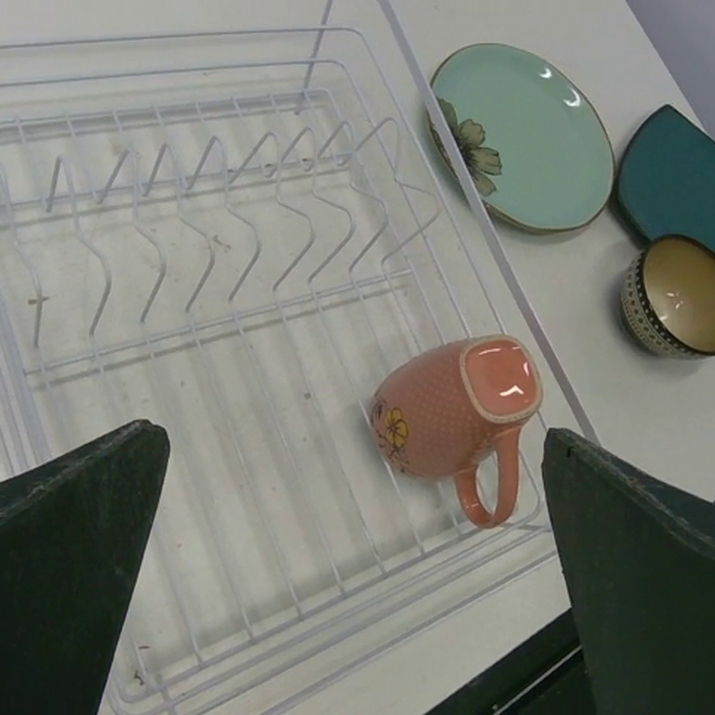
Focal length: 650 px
Lateral shift needed to align the end effector with the dish rack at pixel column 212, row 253? No need to be exact. -> 115 mm to the left
Determine the axial distance between the fingertips and the dish rack. No need to be exact. -> 274 mm
Are the gripper fingertips closer than 300 mm to the orange mug? -> Yes
